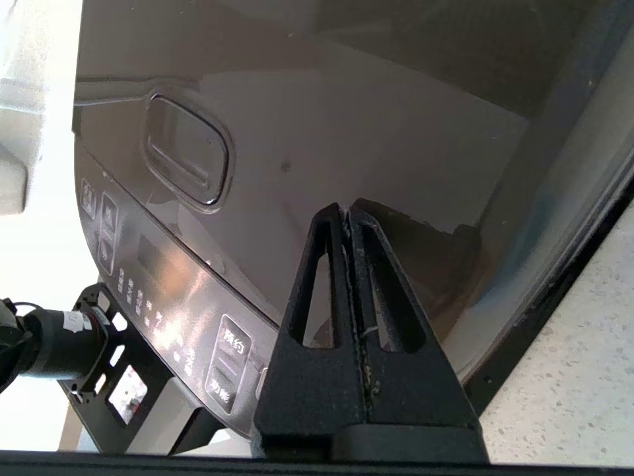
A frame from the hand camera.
which one closer to camera, the spot at (347, 55) or the spot at (6, 311)?
=> It's the spot at (347, 55).
which one closer to camera, the spot at (298, 65) or the spot at (149, 238)?
=> It's the spot at (298, 65).
which one closer to camera, the spot at (372, 132) or the spot at (8, 305)?
=> It's the spot at (372, 132).
depth from camera for the spot at (303, 176)
=> Maybe 139 mm.
how far is the spot at (303, 176) from the spot at (6, 311) in real life
=> Roughly 478 mm.
